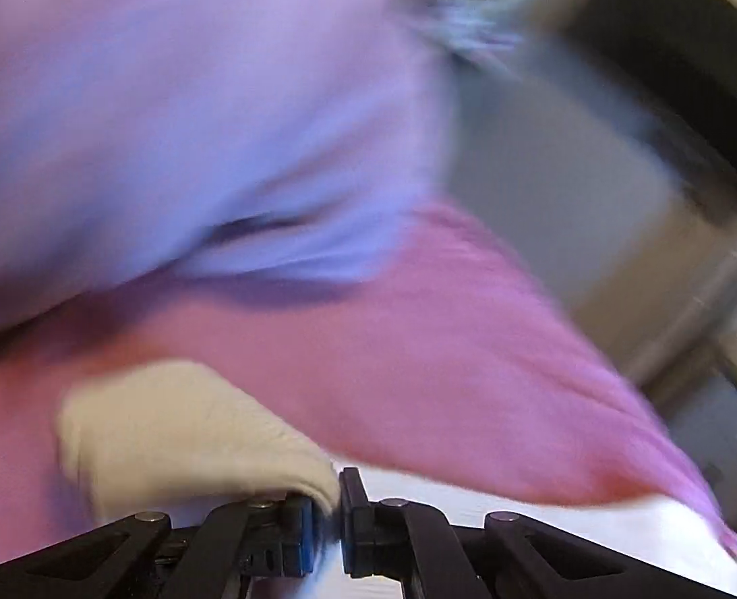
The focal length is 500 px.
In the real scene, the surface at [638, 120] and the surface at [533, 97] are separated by 0.39 meters, point to point.
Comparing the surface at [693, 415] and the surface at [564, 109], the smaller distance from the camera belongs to the surface at [693, 415].
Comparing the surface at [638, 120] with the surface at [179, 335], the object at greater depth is the surface at [638, 120].
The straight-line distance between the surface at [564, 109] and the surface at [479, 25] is 0.42 meters.
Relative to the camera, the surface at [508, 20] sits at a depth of 1.65 meters.
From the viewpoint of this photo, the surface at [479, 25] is 1.48 meters away.
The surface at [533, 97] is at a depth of 1.67 meters.
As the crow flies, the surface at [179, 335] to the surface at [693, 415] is 1.35 meters.
